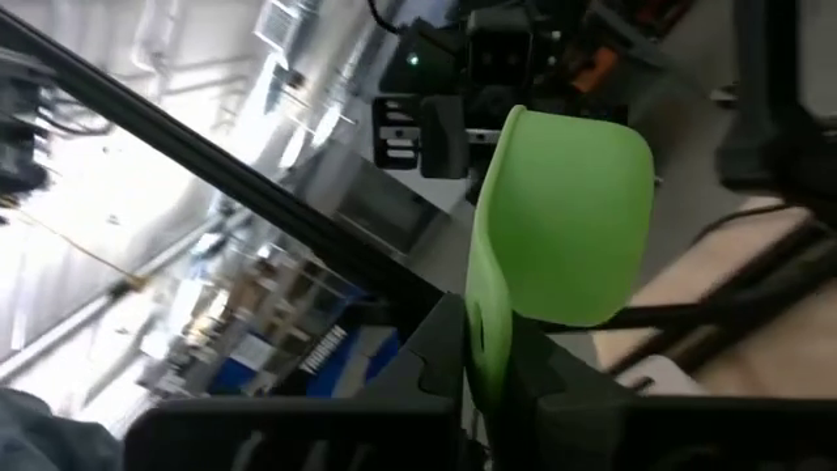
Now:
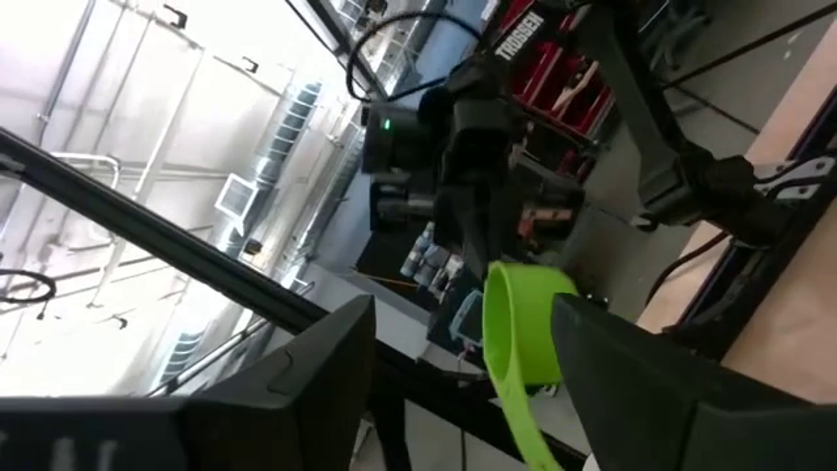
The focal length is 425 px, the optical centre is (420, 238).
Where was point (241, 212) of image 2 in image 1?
[282, 43]
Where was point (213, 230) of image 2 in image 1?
[255, 61]
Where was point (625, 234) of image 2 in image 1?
[701, 110]
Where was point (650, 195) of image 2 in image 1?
[729, 164]
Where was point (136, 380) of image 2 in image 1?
[197, 202]
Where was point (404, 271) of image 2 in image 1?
hidden
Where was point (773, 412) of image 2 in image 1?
on the gripper
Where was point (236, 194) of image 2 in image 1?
[275, 21]
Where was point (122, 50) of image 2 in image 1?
out of view
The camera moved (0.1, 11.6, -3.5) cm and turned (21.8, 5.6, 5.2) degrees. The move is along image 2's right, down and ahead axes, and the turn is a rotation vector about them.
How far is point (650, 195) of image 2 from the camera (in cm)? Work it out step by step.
Match in image 1: (729, 164)
Lens distortion: small
Without the rotation = (729, 164) rotated by (-21.8, -5.6, -5.2) degrees = (668, 303)
Parallax in y = 303 - 195 = 108 px
Pixels from centre = 303 - 238 = 65 px
Depth = (focal length * move down - pixels from centre * move ahead) / parallax = (425 * 11.6 - 65 * (-3.5)) / 108 = (4930 - (-227.5)) / 108 = 5157.5 / 108 = 47.8 cm
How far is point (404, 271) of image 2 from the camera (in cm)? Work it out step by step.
Match in image 1: hidden, so can't triangulate
Estimated depth: about 260.1 cm
